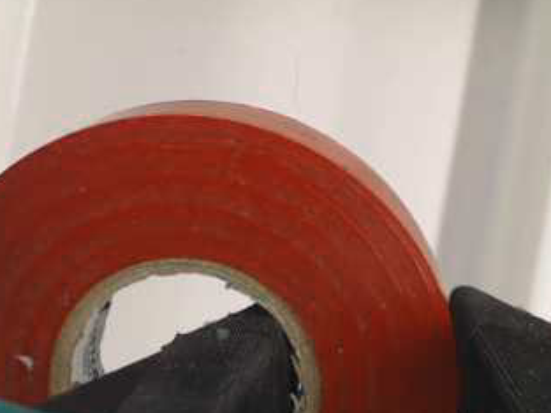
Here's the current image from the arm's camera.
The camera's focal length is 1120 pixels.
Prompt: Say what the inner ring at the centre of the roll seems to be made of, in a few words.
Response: Cardboard

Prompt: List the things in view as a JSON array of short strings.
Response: ["roll of red tape", "dark gripper fingers", "pale whitish background"]

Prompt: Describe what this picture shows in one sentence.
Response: A roll of red tape is held by dark gripper fingers, one of which passes through its core, in front of a pale whitish background.

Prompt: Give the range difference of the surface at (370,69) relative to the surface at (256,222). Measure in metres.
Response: 0.255m

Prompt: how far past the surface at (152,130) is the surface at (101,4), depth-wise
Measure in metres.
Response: 0.269m

